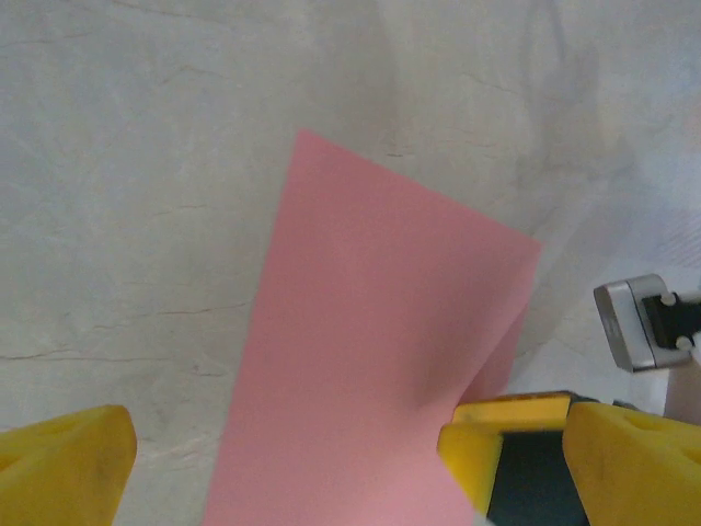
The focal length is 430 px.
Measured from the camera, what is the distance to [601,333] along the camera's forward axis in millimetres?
373

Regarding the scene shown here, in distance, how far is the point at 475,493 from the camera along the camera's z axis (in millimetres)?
177

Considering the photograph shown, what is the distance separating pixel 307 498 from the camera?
18.5cm

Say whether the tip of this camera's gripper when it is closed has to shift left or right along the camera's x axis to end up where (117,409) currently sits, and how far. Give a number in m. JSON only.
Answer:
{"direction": "left", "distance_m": 0.048}

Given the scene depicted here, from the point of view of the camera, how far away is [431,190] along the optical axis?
20.6 centimetres

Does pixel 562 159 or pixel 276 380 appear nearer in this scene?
pixel 276 380

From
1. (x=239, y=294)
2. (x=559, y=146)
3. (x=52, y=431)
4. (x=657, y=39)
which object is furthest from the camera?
(x=657, y=39)

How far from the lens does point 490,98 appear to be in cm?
22.5

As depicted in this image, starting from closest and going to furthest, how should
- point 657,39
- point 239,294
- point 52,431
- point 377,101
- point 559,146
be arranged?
point 52,431, point 239,294, point 377,101, point 559,146, point 657,39

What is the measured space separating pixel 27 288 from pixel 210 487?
93 millimetres

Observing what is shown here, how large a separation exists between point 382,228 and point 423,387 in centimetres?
9.1

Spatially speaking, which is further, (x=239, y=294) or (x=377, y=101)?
(x=377, y=101)

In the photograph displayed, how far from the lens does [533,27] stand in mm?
240

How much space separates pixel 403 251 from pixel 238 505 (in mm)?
125

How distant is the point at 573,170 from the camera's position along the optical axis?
296 mm

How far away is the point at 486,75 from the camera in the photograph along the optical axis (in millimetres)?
220

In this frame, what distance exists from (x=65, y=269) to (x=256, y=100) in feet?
0.258

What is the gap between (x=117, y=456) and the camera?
88 millimetres

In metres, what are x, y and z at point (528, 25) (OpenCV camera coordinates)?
(0.102, -0.133, 0.237)

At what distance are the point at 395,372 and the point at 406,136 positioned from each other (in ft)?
0.364

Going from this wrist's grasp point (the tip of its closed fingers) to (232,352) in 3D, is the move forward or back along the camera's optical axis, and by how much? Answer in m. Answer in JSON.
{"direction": "forward", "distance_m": 0.060}

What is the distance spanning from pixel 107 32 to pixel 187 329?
0.089 m

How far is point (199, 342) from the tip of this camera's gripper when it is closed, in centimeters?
7.2

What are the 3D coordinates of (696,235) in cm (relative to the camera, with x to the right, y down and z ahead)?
(43.3, -3.6, 52.3)

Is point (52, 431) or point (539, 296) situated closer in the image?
point (52, 431)

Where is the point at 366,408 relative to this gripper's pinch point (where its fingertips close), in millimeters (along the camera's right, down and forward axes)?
(10, 32, 108)

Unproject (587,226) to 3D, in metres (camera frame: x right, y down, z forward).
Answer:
(0.184, -0.029, 0.323)
